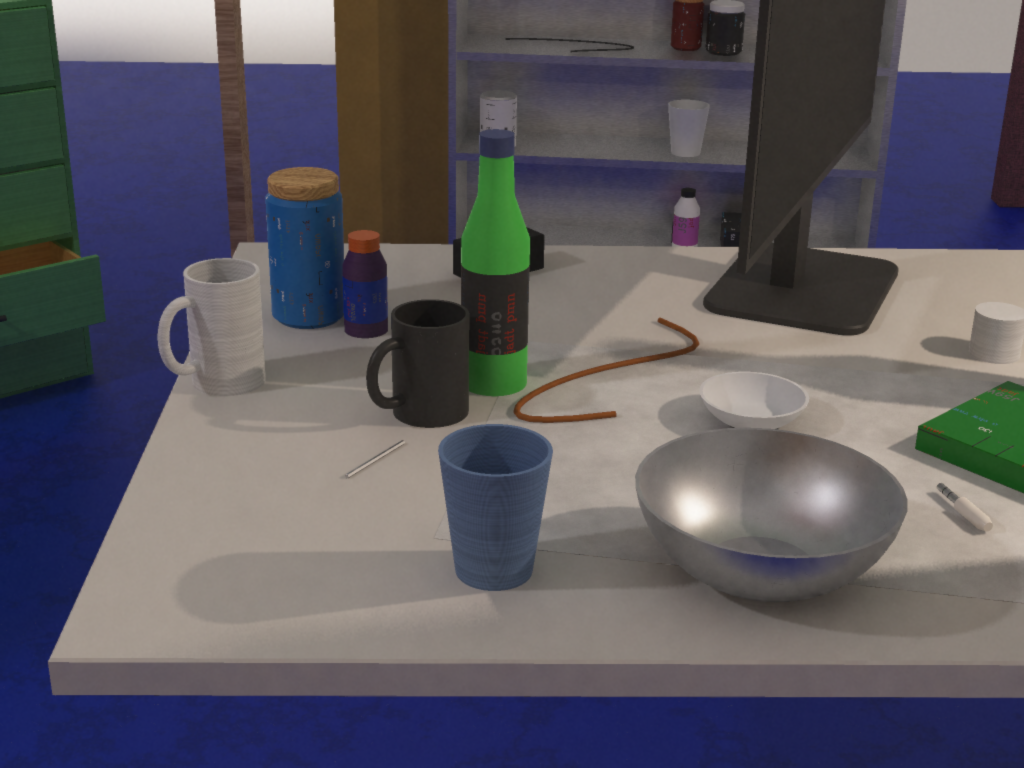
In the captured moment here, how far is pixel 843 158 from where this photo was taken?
2.969 m

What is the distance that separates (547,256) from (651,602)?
70.3cm

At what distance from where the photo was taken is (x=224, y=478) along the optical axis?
1.165 metres

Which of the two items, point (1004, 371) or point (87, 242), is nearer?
point (1004, 371)

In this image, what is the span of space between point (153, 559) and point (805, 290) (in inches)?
30.58

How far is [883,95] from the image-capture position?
2.864 meters

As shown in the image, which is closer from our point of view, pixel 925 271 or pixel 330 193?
pixel 330 193

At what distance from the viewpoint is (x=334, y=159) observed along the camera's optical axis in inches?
173.27

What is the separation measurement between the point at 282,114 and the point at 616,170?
6.732ft

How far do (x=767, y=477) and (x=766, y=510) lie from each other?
0.026 metres

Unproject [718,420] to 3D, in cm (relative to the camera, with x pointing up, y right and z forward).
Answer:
(-3.2, 17.9, 127.4)

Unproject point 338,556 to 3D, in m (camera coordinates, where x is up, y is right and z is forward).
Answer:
(-0.125, -0.125, 1.061)

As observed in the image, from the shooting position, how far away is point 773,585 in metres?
0.961

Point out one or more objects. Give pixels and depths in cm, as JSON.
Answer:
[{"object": "plug", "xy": [967, 509], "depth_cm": 111.8}]

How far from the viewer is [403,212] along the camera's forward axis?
327.6 centimetres

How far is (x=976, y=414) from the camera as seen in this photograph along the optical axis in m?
1.241

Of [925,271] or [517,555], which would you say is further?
[925,271]

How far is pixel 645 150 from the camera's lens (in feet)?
9.837
